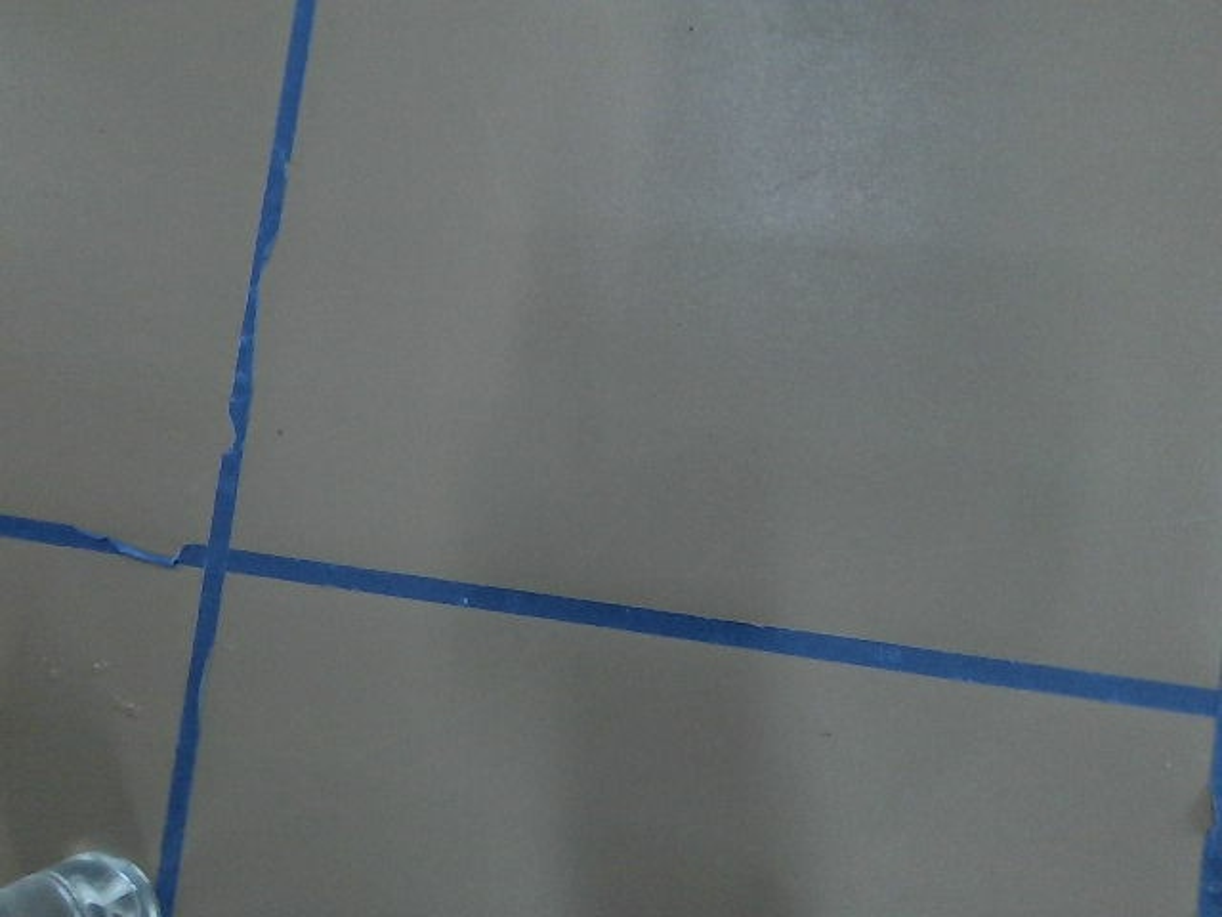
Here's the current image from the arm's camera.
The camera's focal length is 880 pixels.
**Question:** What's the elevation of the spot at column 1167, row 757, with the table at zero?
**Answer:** 0.0cm

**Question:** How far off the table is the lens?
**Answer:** 35.3cm

